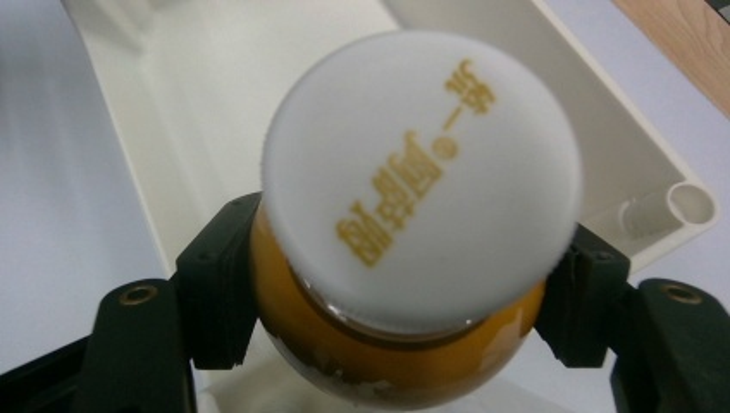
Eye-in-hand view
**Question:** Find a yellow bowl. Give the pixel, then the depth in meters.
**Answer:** I don't see the yellow bowl anywhere in the frame.

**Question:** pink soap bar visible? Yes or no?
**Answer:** no

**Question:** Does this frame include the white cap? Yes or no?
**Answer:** yes

